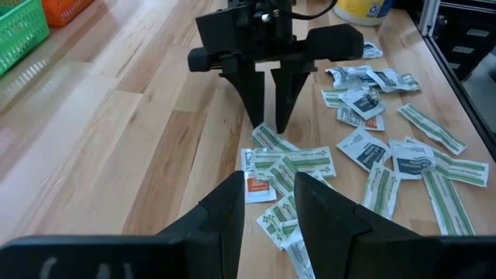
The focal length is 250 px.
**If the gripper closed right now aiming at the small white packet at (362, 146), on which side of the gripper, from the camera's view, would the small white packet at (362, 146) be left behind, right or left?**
Right

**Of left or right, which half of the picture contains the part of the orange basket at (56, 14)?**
Left

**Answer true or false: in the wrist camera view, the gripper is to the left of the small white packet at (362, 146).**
True

